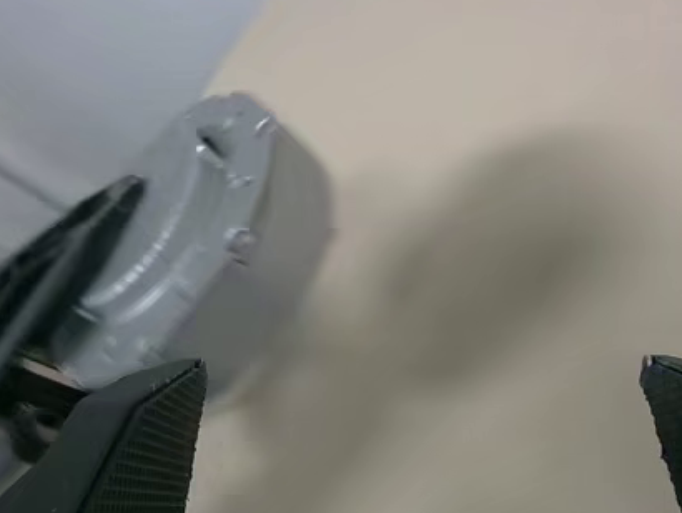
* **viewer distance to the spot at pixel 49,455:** 3 inches
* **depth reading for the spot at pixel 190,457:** 4 inches
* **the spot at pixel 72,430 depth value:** 3 inches
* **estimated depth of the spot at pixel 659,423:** 4 inches
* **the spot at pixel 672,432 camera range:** 4 inches
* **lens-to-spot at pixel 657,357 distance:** 4 inches
